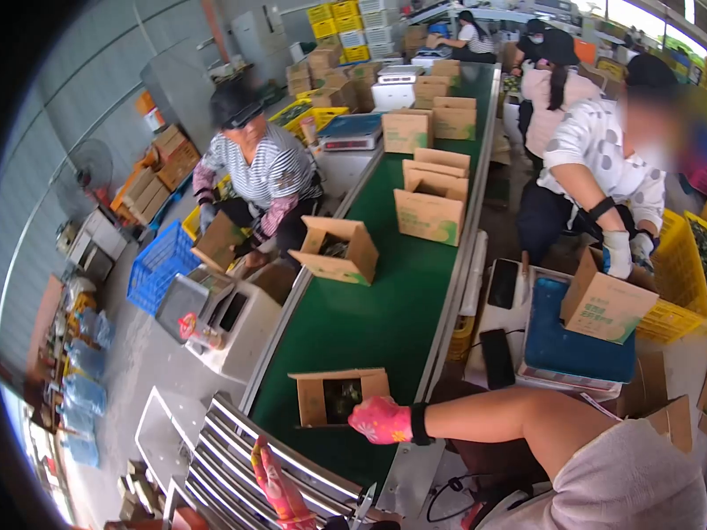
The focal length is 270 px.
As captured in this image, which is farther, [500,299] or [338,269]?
[500,299]

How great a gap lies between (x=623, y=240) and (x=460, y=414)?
0.467m

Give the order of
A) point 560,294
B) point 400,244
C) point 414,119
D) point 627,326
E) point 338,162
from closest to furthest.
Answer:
point 627,326 < point 560,294 < point 400,244 < point 414,119 < point 338,162

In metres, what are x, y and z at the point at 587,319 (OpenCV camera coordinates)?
(0.512, 0.119, 0.428)

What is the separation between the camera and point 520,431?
0.782 feet

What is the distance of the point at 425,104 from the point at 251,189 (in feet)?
3.597

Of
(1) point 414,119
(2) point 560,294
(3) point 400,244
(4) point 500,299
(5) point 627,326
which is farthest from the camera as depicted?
(4) point 500,299

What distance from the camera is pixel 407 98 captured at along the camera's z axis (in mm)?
2172

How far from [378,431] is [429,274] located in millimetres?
621

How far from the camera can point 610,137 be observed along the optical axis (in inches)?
17.67

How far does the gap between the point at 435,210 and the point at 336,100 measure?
1890mm

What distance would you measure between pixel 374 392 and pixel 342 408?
0.085 m

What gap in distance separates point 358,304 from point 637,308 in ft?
2.587

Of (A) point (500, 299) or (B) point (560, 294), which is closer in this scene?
(B) point (560, 294)

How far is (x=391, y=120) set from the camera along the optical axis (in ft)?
3.363

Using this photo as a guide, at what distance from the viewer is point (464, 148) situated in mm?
1163

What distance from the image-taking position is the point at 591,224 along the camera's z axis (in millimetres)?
411

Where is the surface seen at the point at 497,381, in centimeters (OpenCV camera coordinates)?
(36.4, 30.6, 58.4)

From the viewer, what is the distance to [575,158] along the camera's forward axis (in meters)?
0.420

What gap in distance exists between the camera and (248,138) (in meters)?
0.811

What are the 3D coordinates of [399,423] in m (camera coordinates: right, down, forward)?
(0.060, 0.235, 0.348)

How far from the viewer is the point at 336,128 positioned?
1461 mm
